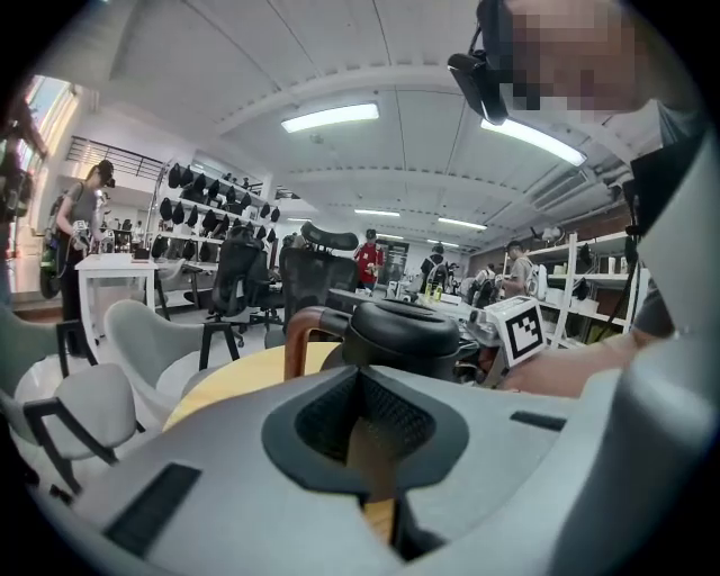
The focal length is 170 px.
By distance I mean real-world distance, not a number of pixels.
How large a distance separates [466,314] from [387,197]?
12.266 ft

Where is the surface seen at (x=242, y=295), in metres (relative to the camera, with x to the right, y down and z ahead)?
(-1.127, 0.118, 1.471)

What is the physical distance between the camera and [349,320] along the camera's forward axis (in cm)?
14.6

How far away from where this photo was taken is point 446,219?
3756 mm

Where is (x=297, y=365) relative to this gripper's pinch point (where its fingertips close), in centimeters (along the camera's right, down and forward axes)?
(-7.4, 3.7, 6.0)

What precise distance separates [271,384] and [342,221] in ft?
17.027

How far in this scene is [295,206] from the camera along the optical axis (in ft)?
15.190

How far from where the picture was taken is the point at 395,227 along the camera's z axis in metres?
4.857

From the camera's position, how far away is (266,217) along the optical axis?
275.9cm

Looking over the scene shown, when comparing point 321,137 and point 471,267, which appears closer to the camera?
point 321,137

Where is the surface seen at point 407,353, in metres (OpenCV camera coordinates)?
(0.035, 0.049, 0.110)

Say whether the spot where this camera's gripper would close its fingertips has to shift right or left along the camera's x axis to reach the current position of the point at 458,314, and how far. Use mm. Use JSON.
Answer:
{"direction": "right", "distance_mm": 784}

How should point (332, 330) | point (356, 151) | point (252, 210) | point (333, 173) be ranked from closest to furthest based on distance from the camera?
1. point (332, 330)
2. point (356, 151)
3. point (252, 210)
4. point (333, 173)

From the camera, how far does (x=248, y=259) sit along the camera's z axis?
1.465 meters

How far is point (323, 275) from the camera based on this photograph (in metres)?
1.007

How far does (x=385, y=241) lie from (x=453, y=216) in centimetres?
215.8

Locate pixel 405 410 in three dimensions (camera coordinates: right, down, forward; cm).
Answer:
(2.3, 6.1, 6.9)

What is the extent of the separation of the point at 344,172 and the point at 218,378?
12.270 ft

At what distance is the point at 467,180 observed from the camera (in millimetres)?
2455

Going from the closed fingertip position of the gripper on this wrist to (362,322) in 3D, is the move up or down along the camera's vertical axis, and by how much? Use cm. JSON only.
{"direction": "up", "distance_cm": 2.5}

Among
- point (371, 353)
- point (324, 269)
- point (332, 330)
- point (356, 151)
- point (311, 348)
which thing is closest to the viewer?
point (371, 353)

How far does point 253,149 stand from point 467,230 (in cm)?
551.8

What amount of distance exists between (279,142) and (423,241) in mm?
4423

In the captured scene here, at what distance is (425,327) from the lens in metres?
0.106

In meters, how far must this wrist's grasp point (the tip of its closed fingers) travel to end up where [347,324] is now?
0.042

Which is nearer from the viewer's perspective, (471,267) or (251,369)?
(251,369)

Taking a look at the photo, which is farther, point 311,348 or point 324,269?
point 324,269
